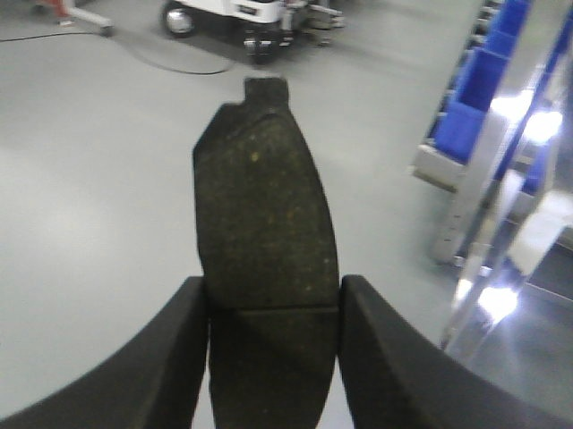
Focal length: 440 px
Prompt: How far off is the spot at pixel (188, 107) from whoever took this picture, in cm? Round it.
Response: 195 centimeters

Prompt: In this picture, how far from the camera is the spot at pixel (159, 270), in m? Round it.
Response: 1.34 meters

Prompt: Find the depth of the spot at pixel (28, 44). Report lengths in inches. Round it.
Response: 92 inches

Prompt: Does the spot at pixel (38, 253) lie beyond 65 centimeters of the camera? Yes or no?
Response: yes

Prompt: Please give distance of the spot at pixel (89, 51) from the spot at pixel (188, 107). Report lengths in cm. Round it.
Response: 75 centimeters

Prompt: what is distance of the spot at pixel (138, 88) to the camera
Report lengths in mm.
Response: 2053 millimeters

